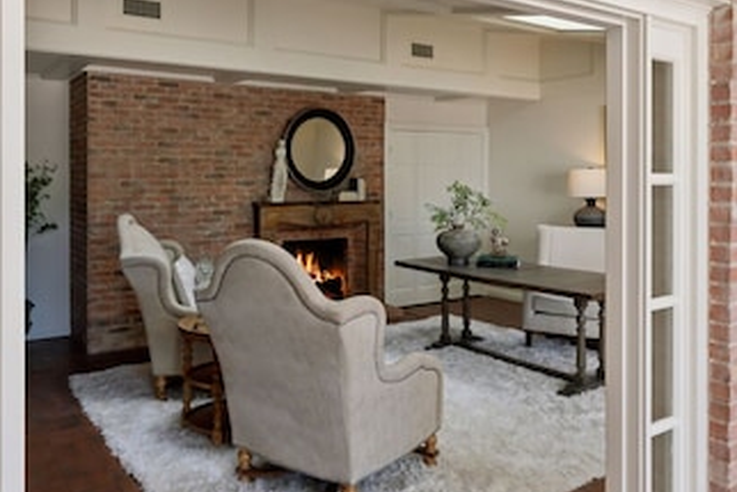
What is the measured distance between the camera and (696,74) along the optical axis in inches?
85.3

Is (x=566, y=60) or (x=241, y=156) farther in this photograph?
(x=566, y=60)

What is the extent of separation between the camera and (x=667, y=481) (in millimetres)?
2302

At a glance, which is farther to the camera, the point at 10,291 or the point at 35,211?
the point at 35,211

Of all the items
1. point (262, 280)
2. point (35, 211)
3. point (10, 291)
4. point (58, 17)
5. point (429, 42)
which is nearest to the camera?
point (10, 291)

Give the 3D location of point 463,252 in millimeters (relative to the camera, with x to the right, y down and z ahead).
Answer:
(763, 34, 5342)

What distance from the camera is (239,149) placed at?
18.3 feet

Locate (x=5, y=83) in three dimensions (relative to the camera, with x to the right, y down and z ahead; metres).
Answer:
(-0.58, -0.26, 0.95)

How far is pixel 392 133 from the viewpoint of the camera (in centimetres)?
700

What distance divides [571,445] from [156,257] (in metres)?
2.57

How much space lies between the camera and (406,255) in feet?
24.0

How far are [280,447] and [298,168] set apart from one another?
137 inches

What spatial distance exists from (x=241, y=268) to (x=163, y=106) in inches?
118

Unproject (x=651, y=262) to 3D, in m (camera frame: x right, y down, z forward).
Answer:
(0.90, 0.04, 2.12)

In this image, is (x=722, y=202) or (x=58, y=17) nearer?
(x=722, y=202)

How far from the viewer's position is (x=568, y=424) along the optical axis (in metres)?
3.80

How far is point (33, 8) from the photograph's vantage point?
12.4 ft

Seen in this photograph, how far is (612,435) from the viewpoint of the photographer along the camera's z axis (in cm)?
220

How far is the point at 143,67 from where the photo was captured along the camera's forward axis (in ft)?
15.5

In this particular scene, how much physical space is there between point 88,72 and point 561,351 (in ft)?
14.3

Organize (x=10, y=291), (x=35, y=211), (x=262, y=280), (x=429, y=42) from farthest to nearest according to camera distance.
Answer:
(x=429, y=42) → (x=35, y=211) → (x=262, y=280) → (x=10, y=291)

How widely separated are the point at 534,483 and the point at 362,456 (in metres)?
0.92

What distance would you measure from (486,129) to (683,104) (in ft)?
19.0
